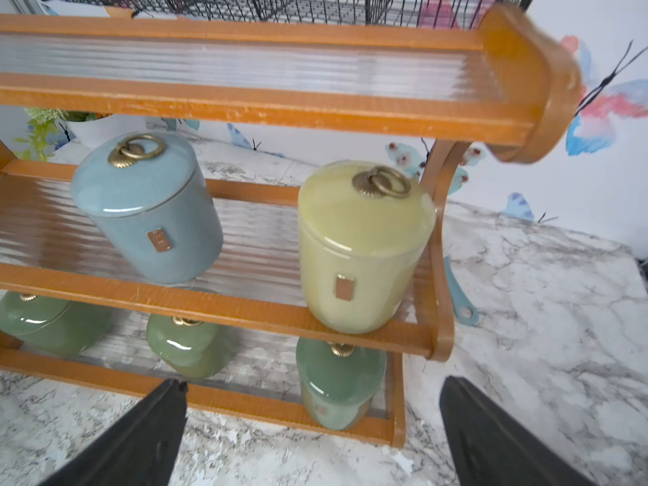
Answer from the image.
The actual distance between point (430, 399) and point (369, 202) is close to 27.4 cm.
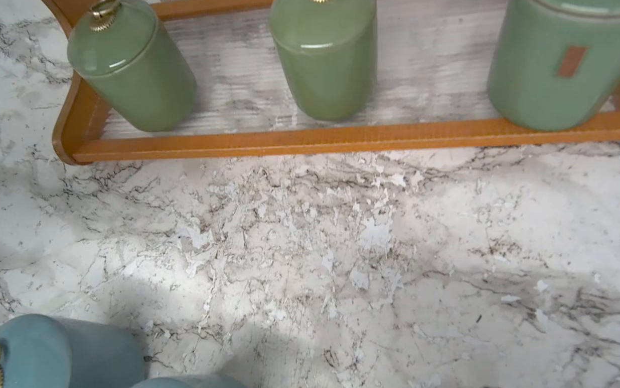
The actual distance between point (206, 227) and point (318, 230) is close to 9.9 cm.
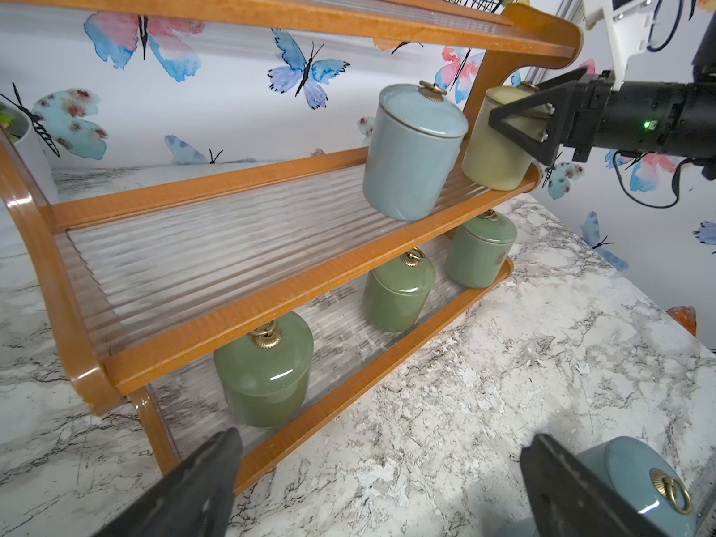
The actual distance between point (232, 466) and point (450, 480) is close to 26.8 cm.
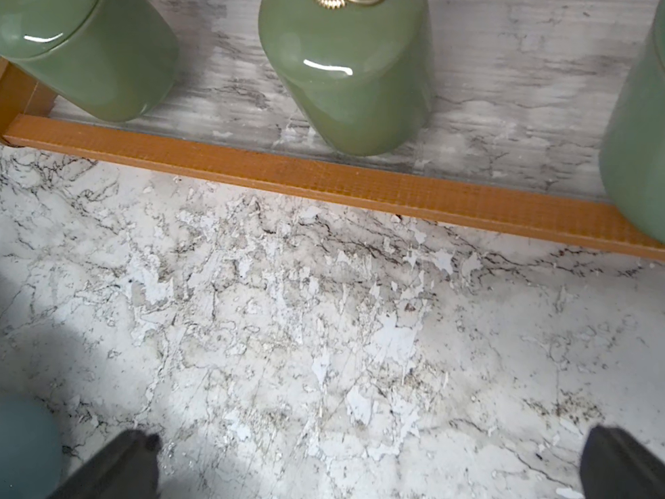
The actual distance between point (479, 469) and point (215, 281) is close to 16.9 cm.
